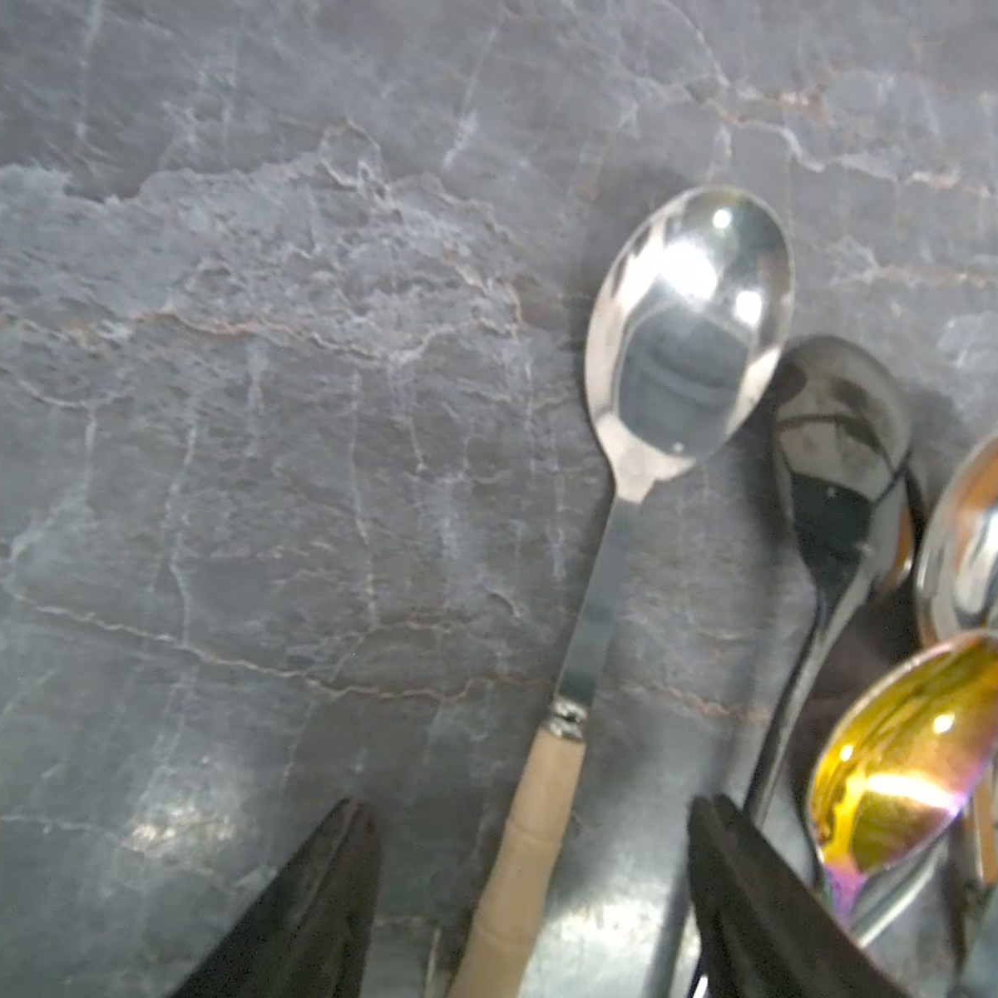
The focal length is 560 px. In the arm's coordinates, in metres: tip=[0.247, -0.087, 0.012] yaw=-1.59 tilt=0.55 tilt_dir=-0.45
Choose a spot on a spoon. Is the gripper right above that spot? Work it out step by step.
Spoon: at (606, 569)
Spot straight below the gripper: (522, 801)
Error right in the picture ≈ 0.017 m
Error up in the picture ≈ 0.038 m
Picture right, in the arm's axes = (cos(yaw), sin(yaw)) = (cos(-1.59), sin(-1.59)) = (-0.019, -1.000)
Picture up, in the arm's axes = (-sin(yaw), cos(yaw)) = (1.000, -0.019)
Move = error right × picture right + error up × picture up = 0.017 × (-0.019, -1.000) + 0.038 × (1.000, -0.019) = (0.038, -0.018) m
Goal = tip + move = (0.247, -0.087) + (0.038, -0.018) = (0.285, -0.105) m
Distance to move = √(0.038² + (-0.018)²) = 0.042 m
Lined up (within 0.02 m)? 0.042 ≥ 0.02, so no
